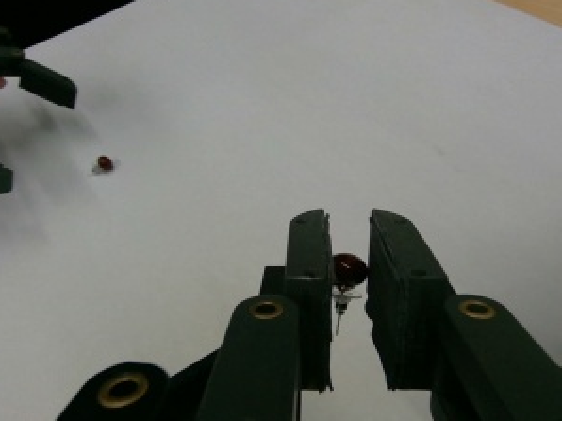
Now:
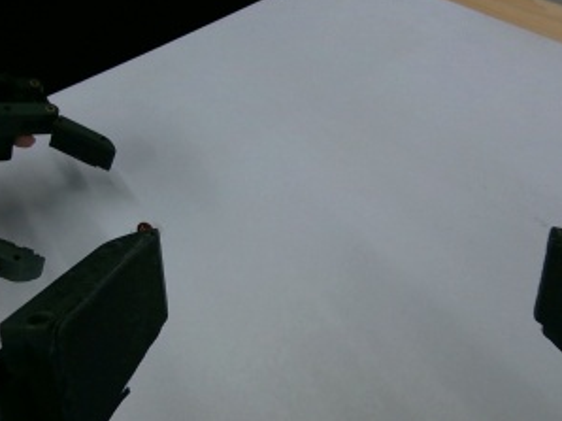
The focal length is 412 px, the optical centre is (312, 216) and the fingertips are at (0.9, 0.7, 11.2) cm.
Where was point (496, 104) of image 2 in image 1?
[419, 53]
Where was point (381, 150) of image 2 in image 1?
[314, 94]
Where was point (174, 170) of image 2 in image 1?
[133, 113]
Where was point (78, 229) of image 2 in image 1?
[48, 163]
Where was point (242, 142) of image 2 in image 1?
[194, 88]
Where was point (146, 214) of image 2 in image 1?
[107, 150]
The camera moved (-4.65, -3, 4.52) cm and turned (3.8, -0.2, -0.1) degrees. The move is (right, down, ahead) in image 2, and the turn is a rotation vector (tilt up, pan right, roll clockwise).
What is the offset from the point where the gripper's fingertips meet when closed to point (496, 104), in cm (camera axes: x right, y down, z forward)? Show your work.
Match in image 1: (419, 53)
Lens distortion: small
Corrected for the turn = (419, 53) rotated by (-3.8, 0.2, 0.1) degrees = (418, 84)
Shift in x = 418 − 496 = -78 px
Pixels from centre = 418 − 312 = 106 px
Depth = (focal length × move right − pixels from centre × move ahead) ÷ shift = (412 × (-4.65) − 106 × 4.52) ÷ (-78) = (-1915.8 − 479.12) ÷ (-78) = -2394.92 ÷ (-78) = 30.7 cm
Right of the camera = (x − centre x) × depth ÷ focal length = (496 − 312) × 30.7 ÷ 412 = 13.7 cm
Down from the camera = (y − centre y) × depth ÷ focal length = (104 − 216) × 30.7 ÷ 412 = -8.3 cm
Offset = (right, down, depth) − fingertips = (13.7, -8.3, 30.7) − (0.9, 0.7, 11.2) = (12.8, -9.0, 19.5) cm
Between the fingers? no
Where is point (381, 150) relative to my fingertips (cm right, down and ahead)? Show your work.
Match in image 1: (314, 94)
Lens distortion: small
Corrected for the turn = (314, 94) rotated by (-3.8, 0.2, 0.1) degrees = (316, 123)
Shift in x = 316 − 381 = -65 px
Pixels from centre = 316 − 312 = 4 px
Depth = (focal length × move right − pixels from centre × move ahead) ÷ shift = (412 × (-4.65) − 4 × 4.52) ÷ (-65) = (-1915.8 − 18.08) ÷ (-65) = -1933.88 ÷ (-65) = 29.8 cm
Right of the camera = (x − centre x) × depth ÷ focal length = (381 − 312) × 29.8 ÷ 412 = 5.0 cm
Down from the camera = (y − centre y) × depth ÷ focal length = (150 − 216) × 29.8 ÷ 412 = -4.8 cm
Offset = (right, down, depth) − fingertips = (5.0, -4.8, 29.8) − (0.9, 0.7, 11.2) = (4.1, -5.5, 18.6) cm
Between the fingers? no
